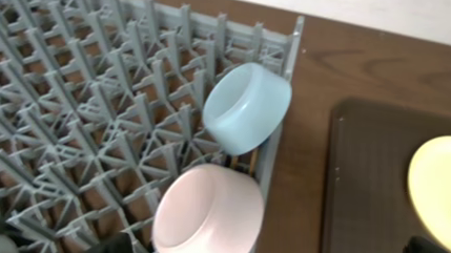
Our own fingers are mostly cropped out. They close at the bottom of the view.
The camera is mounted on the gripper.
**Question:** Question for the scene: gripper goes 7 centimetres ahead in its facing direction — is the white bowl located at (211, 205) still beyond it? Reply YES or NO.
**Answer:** YES.

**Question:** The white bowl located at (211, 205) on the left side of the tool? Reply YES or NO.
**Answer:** YES.

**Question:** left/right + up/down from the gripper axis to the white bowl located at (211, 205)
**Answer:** Left: 5.0 centimetres, down: 11.8 centimetres.

